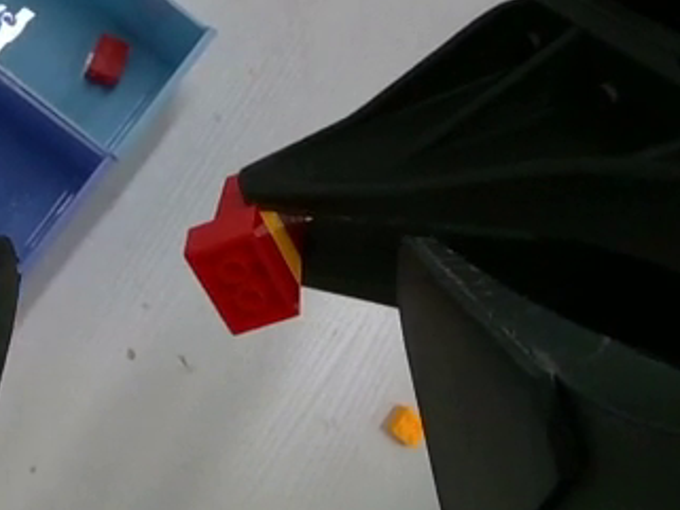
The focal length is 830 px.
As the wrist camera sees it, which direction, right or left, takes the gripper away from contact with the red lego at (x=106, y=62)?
Right
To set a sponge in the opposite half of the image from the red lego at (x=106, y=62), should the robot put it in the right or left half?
Right
